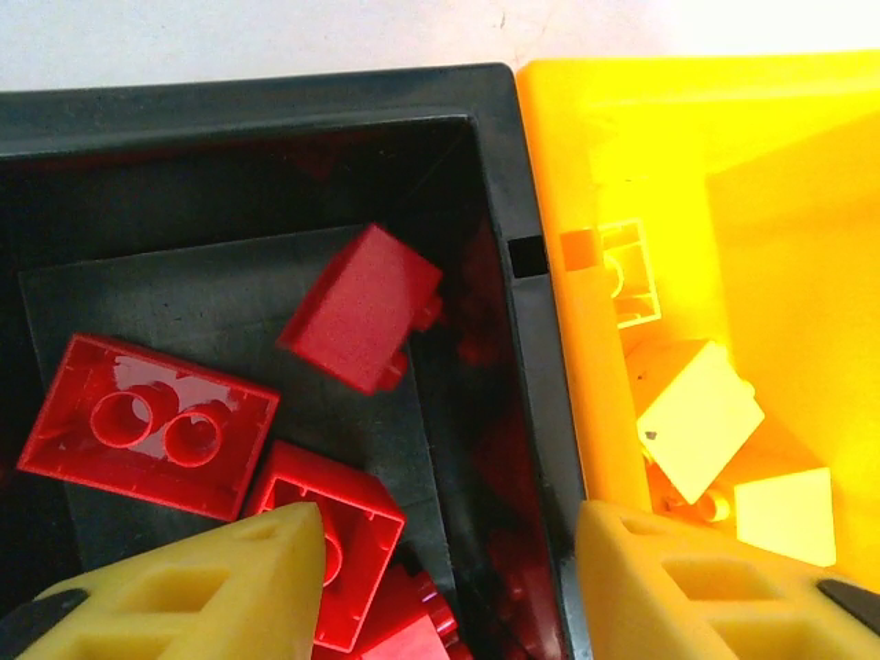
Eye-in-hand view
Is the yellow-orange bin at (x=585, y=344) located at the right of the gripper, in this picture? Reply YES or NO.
YES
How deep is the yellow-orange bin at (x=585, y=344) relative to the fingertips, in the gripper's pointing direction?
Something like 1.7 cm.
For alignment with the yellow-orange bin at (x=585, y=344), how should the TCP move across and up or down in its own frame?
It's 2.4 cm right and 2.8 cm up in the gripper's frame.
